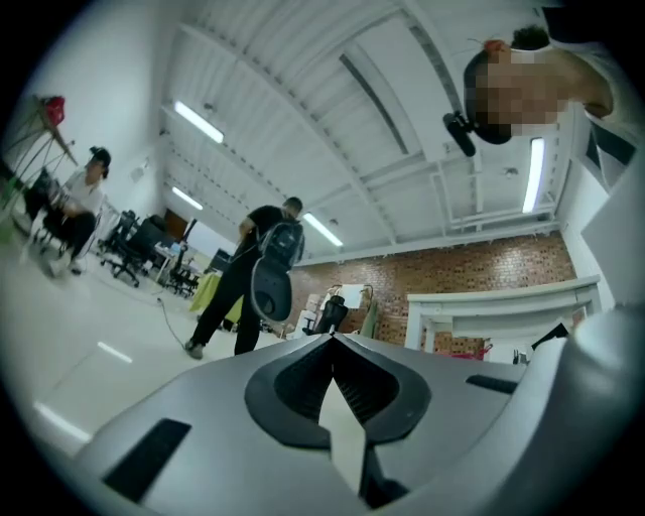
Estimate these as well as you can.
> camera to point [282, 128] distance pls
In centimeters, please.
Around 194 centimeters.
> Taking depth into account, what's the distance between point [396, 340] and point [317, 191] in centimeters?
Close to 322 centimeters.
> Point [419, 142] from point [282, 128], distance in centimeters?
They're about 202 centimeters apart.
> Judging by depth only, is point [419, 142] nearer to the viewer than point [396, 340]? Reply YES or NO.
YES
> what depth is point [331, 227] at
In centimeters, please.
That's 395 centimeters.
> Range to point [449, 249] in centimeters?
Somewhere near 252 centimeters.
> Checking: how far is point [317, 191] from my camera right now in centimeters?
302 centimeters from the camera.
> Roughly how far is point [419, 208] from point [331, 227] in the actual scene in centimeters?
Around 216 centimeters.
